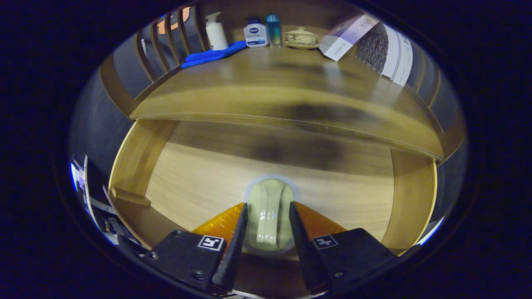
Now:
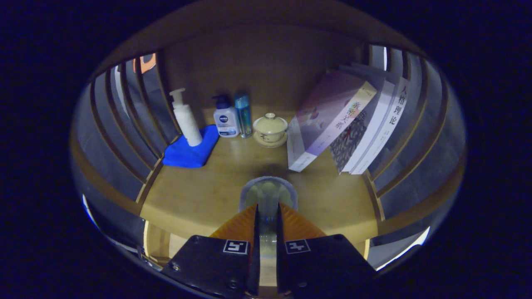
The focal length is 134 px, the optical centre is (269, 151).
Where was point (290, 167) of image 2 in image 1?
[324, 53]
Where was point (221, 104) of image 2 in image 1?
[253, 21]
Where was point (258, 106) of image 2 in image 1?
[288, 25]
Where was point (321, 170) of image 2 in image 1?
[359, 69]
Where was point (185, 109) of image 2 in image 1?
[217, 24]
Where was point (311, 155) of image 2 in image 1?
[347, 42]
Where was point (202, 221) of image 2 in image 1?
[202, 90]
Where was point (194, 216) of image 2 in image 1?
[194, 89]
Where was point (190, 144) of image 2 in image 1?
[215, 49]
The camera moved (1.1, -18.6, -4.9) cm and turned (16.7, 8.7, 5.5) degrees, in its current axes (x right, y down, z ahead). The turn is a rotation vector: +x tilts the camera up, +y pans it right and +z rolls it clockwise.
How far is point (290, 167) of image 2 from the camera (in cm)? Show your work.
Match in image 1: (324, 53)
Lens distortion: too large to triangulate
Estimated depth ≈ 27.0 cm
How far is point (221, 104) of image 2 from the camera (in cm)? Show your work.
Match in image 1: (253, 21)
Lens distortion: too large to triangulate
Estimated depth ≈ 29.3 cm
